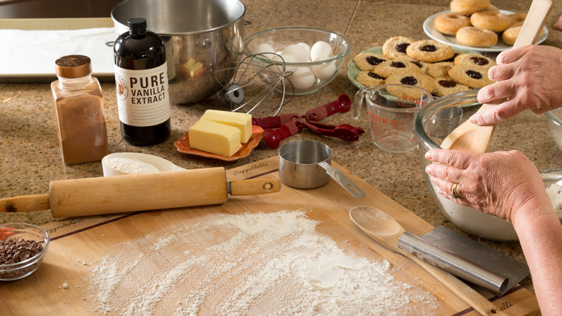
how far away is the spice jar with cinnamon near (79, 112) from the camera in this shot
I need it in mm.
It's about 929 millimetres away.
Can I get the width of the vanilla extract bottle near (141, 85), in mm?
Best guess: 76 millimetres.
how wide the spice jar with cinnamon near (79, 112) is, in mm?
Roughly 68 millimetres.
I need the length of the vanilla extract bottle near (141, 85). I need it in mm.
189 millimetres or so.
Can you tell me whether the glass plate of cookies near (419, 69) or the spice jar with cinnamon near (79, 112) is the bigger object?
That's the glass plate of cookies.
